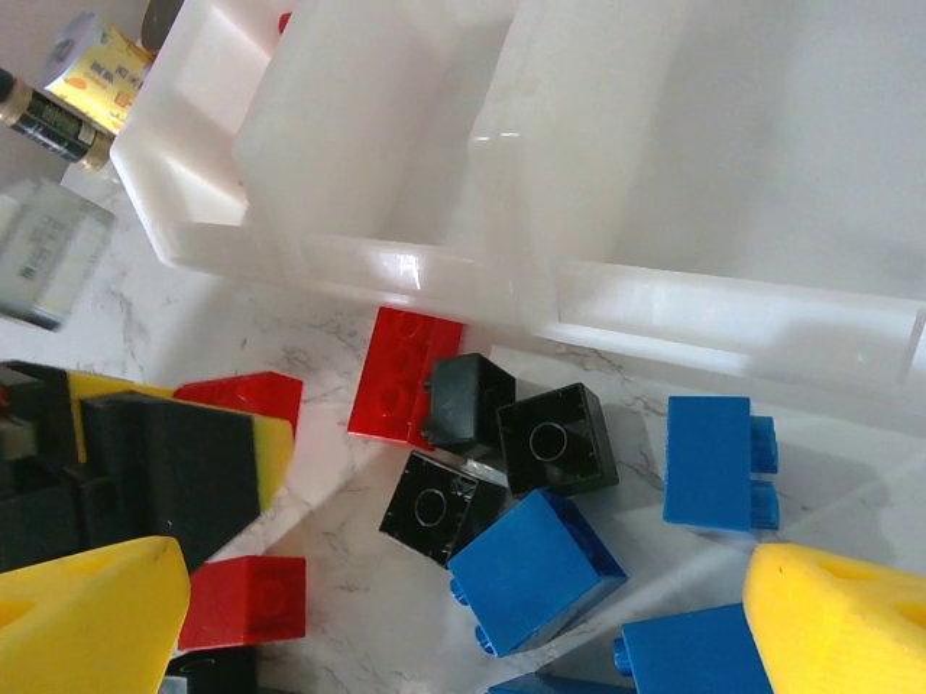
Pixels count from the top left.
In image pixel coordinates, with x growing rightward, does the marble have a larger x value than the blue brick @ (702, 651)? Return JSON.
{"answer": "no"}
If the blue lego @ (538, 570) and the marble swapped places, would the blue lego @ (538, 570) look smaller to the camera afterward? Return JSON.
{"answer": "yes"}
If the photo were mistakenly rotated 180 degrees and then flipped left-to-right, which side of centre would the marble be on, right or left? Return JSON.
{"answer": "left"}
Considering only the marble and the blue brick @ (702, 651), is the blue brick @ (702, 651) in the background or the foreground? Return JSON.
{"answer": "the foreground"}
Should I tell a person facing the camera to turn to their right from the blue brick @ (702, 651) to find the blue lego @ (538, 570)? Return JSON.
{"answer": "yes"}
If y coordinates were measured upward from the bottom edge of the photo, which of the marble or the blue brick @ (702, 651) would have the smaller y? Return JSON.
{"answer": "the blue brick"}
